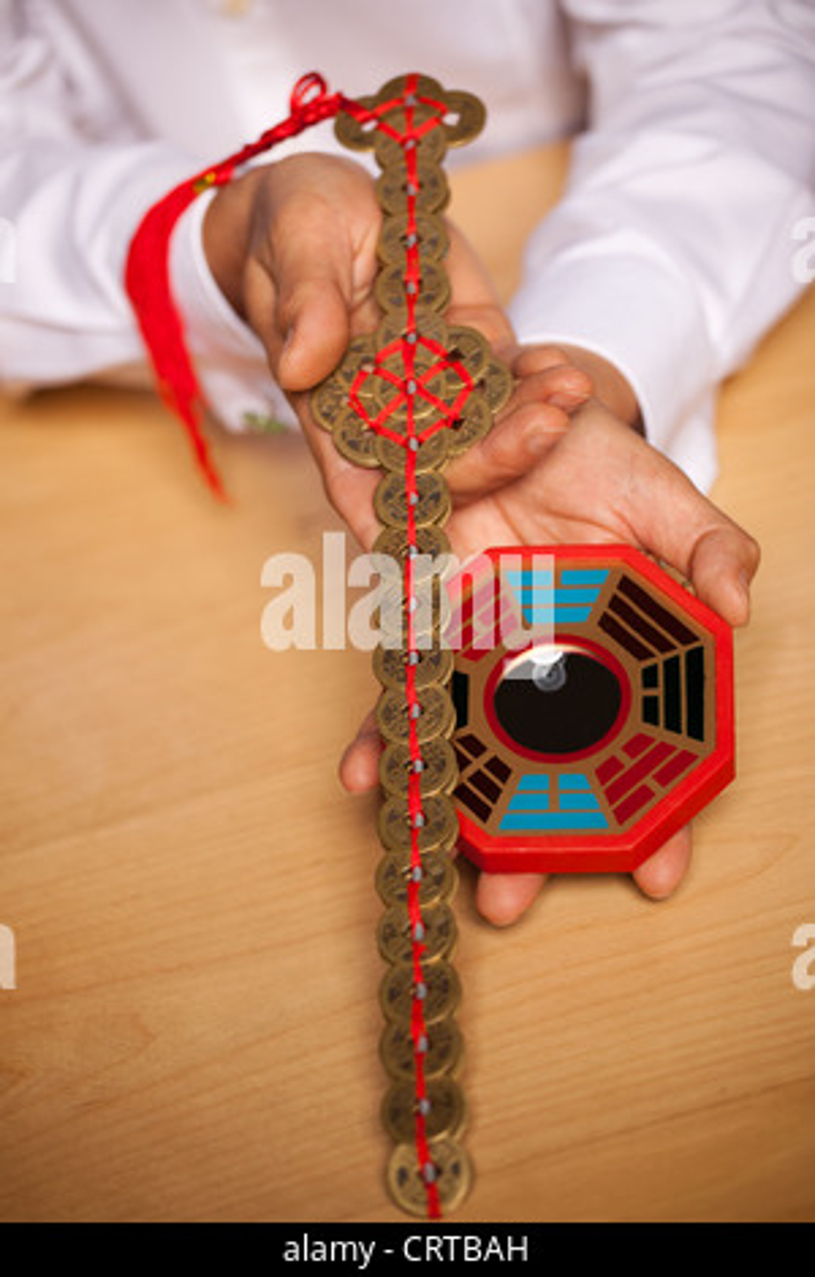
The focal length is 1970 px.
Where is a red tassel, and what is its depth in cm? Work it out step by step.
Position in the image: (158, 275)
Edges: (158, 389), (311, 74)
Span in the image = √((311 − 158)² + (389 − 74)²) = 350 px
Physical span ≈ 13.0 cm
Distance from the camera = focal length × physical span ÷ span in the image = 1970 × 13.0 ÷ 350 = 73.2 cm
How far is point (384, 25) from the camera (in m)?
0.810
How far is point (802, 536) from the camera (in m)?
0.638
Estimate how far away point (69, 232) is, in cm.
76.5
